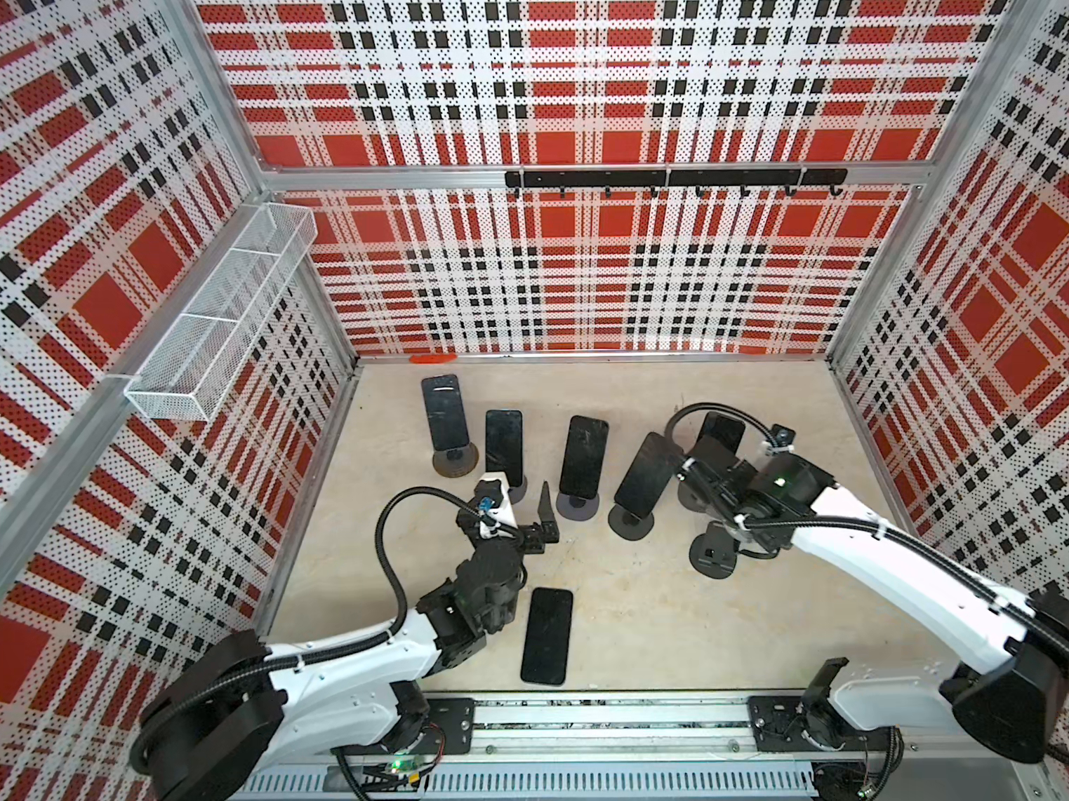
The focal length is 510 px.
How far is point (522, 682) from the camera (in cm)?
79.1
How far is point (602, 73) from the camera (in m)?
0.799
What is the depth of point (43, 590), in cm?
55.3
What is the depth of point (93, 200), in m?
0.612
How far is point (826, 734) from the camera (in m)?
0.656
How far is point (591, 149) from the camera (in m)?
0.897
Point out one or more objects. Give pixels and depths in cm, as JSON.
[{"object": "black hook rail", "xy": [652, 178], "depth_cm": 89.6}, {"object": "white wire mesh basket", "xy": [188, 377], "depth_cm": 69.4}, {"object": "aluminium base rail", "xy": [523, 750], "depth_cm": 74.0}]
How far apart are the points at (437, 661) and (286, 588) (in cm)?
46.6
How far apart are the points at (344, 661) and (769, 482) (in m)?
0.453
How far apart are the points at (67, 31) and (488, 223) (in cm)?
59.4
